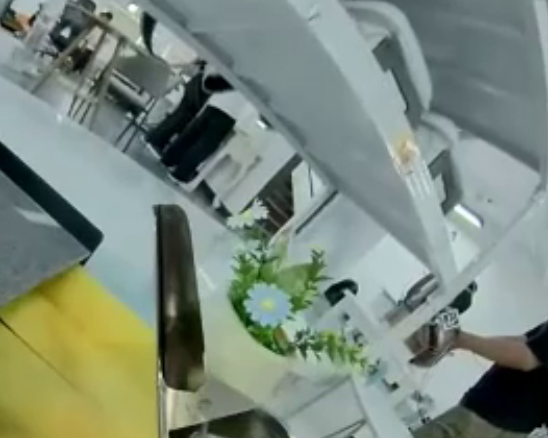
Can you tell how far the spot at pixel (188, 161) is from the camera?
3.221 m

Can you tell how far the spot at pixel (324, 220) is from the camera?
1.350 m

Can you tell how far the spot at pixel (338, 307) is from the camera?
1.600 m

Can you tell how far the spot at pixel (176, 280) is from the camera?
0.111 m

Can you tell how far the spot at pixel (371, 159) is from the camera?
0.585 m

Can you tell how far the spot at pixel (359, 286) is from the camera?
4.920 m

